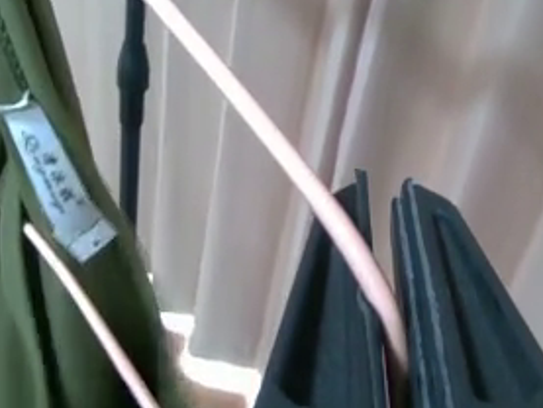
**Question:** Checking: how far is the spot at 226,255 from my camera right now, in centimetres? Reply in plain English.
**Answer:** From where the picture was taken, the spot at 226,255 is about 105.5 centimetres away.

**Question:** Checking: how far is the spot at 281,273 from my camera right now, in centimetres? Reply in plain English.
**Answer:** From where the picture was taken, the spot at 281,273 is about 103.1 centimetres away.

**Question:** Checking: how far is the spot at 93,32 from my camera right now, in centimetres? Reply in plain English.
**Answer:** From where the picture was taken, the spot at 93,32 is about 107.7 centimetres away.

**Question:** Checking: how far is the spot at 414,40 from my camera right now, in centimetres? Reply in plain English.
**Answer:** From where the picture was taken, the spot at 414,40 is about 67.2 centimetres away.

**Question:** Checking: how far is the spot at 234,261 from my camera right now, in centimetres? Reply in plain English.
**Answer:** From where the picture was taken, the spot at 234,261 is about 105.4 centimetres away.

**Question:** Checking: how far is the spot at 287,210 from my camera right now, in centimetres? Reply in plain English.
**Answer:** From where the picture was taken, the spot at 287,210 is about 95.4 centimetres away.

